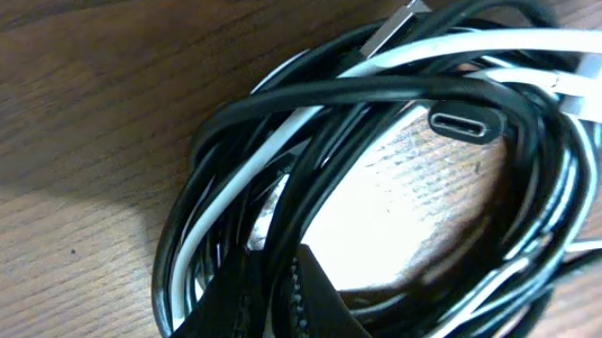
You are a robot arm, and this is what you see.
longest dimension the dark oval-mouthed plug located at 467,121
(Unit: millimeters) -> Estimated 15 millimeters.
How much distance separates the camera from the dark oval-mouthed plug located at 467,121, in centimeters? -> Approximately 7.6 centimeters.
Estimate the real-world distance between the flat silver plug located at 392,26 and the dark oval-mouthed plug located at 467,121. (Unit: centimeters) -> The distance is about 2.6 centimeters.
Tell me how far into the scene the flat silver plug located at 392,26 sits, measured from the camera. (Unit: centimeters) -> The flat silver plug located at 392,26 sits about 8.1 centimeters away.
